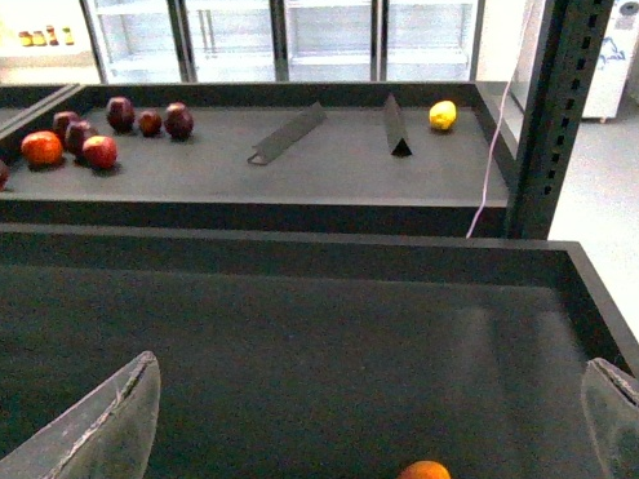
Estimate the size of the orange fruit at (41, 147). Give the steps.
Real size ≈ 8.2 cm
Opposite edges: (40, 132), (43, 166)
Apparent size = √((43 − 40)² + (166 − 132)²) = 34 px
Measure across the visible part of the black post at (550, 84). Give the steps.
Real size ≈ 7.3 cm
Opposite edges: (531, 79), (586, 95)
Apparent size = √((586 − 531)² + (95 − 79)²) = 57 px
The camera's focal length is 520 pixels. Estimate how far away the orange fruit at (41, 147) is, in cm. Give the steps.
Distance from the camera = focal length × real size / apparent size = 520 × 8.2 / 34 = 125.4 cm
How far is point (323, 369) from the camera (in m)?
0.658
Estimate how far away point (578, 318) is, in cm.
69.9
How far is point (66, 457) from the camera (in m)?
0.070
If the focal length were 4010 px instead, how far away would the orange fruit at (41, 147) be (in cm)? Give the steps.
Distance from the camera = focal length × real size / apparent size = 4010 × 8.2 / 34 = 967.1 cm
